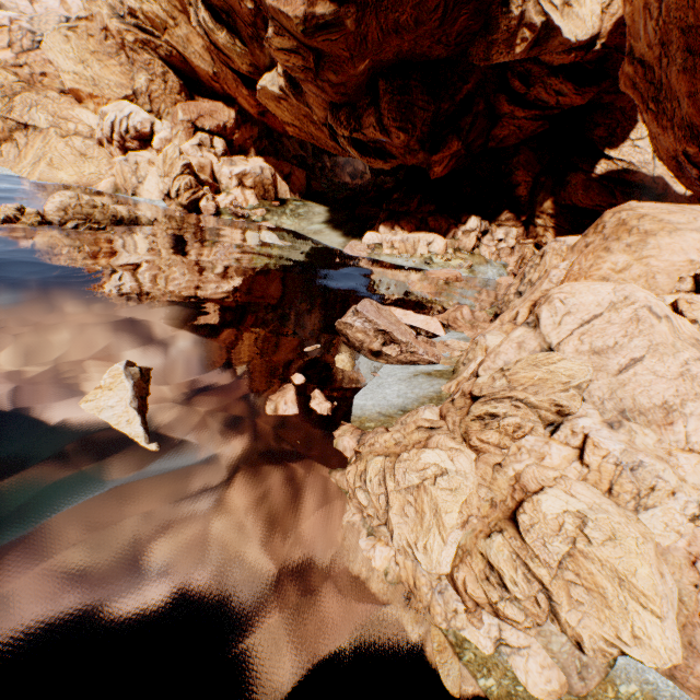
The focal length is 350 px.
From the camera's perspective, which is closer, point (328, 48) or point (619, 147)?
point (328, 48)

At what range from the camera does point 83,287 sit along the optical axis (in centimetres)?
1845

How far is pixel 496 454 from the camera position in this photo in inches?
297

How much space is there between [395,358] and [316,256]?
2457 centimetres

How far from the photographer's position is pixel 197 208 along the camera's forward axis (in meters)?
50.6

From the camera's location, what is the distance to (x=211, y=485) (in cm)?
852

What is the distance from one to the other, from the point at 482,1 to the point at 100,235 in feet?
119

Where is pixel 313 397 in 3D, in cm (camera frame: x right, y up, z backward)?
(-132, -171, -1256)

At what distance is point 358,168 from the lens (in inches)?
3115

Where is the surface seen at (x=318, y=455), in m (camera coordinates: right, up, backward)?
(-0.89, -3.02, -10.01)

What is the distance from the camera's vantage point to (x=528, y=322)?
30.6 feet

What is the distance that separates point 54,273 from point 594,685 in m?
26.3

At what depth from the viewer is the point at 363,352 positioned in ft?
54.1

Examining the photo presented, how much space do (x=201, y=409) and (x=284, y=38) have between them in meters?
35.0

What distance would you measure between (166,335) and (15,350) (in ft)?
15.8

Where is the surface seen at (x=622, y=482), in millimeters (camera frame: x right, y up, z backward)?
(5065, -2466, -6496)

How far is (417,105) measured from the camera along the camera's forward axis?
35.0 meters

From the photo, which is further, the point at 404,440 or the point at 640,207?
the point at 640,207

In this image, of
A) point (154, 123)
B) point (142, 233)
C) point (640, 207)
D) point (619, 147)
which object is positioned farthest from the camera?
point (154, 123)

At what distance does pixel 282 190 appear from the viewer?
61.9 m

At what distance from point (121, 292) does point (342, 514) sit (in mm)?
17290

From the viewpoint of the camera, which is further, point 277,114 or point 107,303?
point 277,114

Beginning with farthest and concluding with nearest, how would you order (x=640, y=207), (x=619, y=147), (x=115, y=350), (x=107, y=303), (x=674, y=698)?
(x=619, y=147)
(x=107, y=303)
(x=640, y=207)
(x=115, y=350)
(x=674, y=698)
